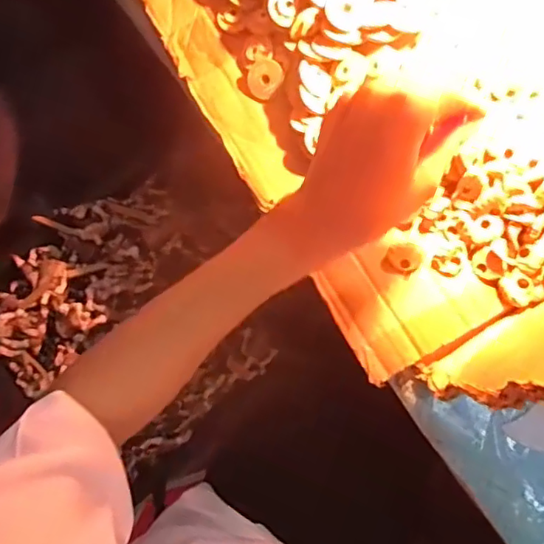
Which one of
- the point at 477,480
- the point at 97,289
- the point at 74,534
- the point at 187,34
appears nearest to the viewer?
the point at 74,534

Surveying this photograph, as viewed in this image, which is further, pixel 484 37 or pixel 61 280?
pixel 61 280

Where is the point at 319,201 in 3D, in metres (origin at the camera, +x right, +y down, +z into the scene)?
(0.025, -0.037, 0.292)

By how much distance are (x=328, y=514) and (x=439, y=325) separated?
0.963ft

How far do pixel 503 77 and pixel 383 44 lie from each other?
0.277 feet

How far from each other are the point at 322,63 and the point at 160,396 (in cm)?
25.2

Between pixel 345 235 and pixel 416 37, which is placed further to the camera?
pixel 416 37

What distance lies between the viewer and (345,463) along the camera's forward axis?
0.583 meters

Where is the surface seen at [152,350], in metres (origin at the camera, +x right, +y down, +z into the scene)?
(-0.072, 0.047, 0.336)

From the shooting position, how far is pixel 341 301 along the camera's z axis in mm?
382

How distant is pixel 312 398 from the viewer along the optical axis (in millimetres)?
603

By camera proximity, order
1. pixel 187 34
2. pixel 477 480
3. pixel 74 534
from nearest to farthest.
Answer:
1. pixel 74 534
2. pixel 477 480
3. pixel 187 34

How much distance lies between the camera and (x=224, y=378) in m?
0.589

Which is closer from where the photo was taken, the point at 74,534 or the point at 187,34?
the point at 74,534

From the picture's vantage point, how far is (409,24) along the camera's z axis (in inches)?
14.73

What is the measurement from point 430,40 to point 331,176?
0.517 ft

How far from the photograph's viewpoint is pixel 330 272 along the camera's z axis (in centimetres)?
38.7

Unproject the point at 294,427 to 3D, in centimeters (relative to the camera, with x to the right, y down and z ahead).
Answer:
(2.4, 16.9, 60.3)

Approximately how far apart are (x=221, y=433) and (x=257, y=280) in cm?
34.2

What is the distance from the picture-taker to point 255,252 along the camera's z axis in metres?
0.317

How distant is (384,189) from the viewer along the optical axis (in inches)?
10.94

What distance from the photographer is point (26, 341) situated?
0.602 meters

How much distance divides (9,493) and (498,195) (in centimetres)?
33.6
